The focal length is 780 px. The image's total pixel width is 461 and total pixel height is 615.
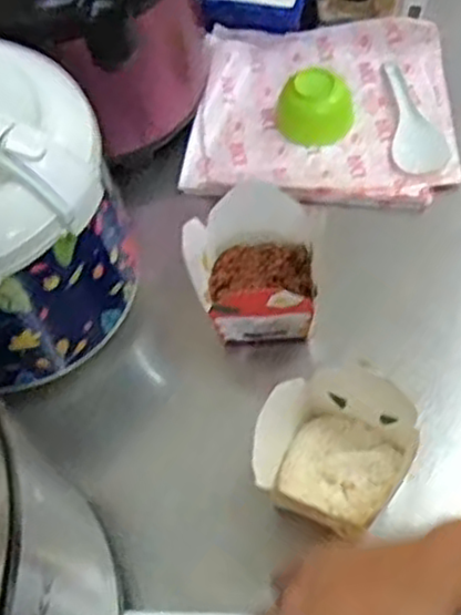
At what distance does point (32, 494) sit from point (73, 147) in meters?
0.275

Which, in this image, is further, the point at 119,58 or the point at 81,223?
the point at 119,58

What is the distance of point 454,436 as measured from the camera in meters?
0.703

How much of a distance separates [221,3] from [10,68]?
1.252ft

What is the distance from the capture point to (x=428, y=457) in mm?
699

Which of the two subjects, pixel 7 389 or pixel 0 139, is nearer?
pixel 0 139

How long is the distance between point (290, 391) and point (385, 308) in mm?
189

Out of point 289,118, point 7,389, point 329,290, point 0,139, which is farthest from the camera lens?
point 289,118

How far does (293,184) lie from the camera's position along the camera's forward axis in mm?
862

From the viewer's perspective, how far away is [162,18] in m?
0.844

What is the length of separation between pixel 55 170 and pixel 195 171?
290 mm

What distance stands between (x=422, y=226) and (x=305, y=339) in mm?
190

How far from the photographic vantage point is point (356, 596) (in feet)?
1.435

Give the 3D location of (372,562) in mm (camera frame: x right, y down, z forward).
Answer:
(83, 150, 439)

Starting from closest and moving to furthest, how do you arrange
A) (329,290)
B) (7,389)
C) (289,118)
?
(7,389), (329,290), (289,118)

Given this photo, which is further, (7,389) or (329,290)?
(329,290)

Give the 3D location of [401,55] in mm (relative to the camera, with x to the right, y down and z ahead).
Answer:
(205, -295, 944)

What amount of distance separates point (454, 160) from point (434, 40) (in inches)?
6.88

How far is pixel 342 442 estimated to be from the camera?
67.7 centimetres

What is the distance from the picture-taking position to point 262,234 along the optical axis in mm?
778

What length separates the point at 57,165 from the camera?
0.621m

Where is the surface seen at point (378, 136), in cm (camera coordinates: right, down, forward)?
(16.9, -19.1, 89.5)

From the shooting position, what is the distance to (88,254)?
0.692m
